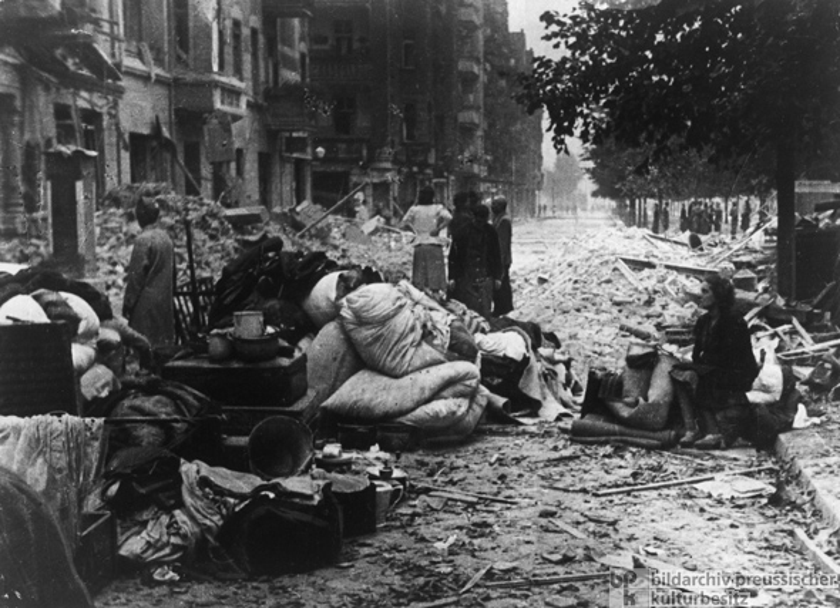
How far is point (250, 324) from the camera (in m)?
7.09
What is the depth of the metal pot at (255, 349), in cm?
704.7
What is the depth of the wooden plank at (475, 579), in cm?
522.7
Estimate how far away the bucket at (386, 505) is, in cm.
616.8
